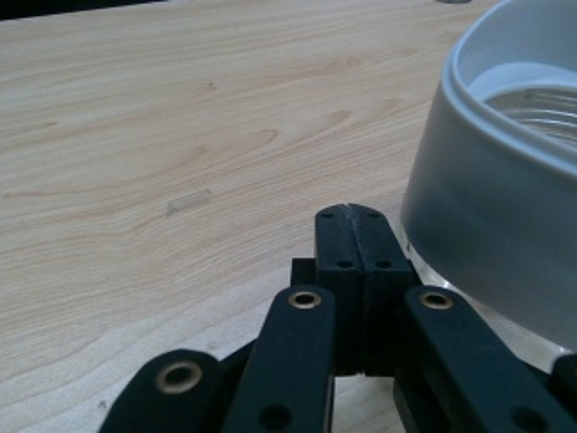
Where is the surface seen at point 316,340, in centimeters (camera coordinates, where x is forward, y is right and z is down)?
(6.3, 0.5, 2.0)

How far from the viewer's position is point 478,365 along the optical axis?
0.055m

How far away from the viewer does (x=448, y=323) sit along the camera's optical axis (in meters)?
0.065

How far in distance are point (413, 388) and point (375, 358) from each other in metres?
0.015

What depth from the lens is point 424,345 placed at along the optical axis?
0.063m

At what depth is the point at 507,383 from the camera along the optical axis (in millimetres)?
51

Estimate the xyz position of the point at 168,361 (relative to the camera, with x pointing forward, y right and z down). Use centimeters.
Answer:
(6.1, -1.8, 2.2)

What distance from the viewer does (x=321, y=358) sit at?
5.8 centimetres

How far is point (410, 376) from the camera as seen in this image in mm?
73

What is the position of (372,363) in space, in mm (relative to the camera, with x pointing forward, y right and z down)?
(86, 19, 33)

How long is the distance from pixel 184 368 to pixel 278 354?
0.57 inches

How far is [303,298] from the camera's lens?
76 mm

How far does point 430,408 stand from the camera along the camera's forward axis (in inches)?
2.55

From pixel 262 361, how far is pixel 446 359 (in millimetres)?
27

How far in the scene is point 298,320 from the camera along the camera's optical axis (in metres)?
0.068
